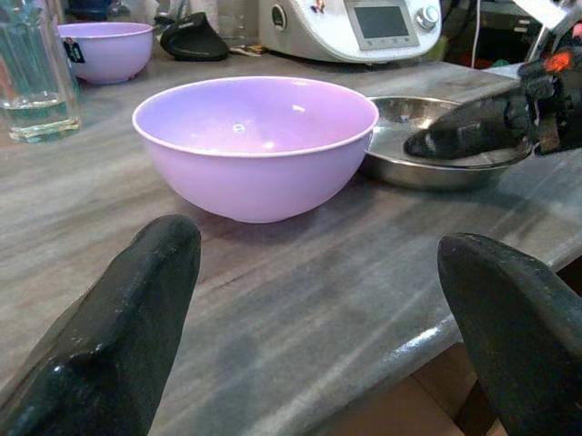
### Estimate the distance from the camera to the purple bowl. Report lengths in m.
0.27

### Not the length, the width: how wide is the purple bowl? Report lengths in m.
0.11

